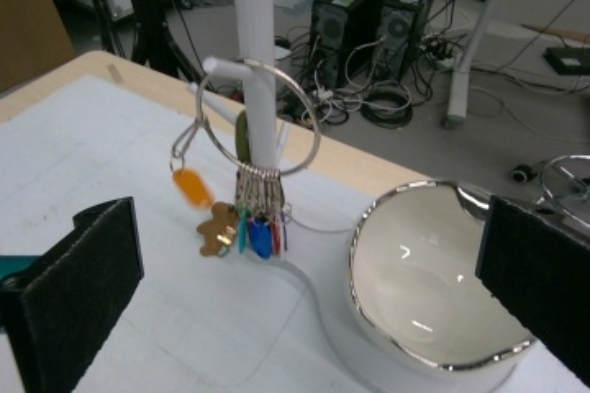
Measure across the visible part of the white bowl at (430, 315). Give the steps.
Physical size ≈ 12.3 cm
Edge pixels: (399, 187), (458, 371)
Size in pixels = √((458 - 399)² + (371 - 187)²) = 193 px
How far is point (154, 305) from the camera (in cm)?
31.3
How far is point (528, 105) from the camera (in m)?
1.526
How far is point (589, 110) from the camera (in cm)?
149.6
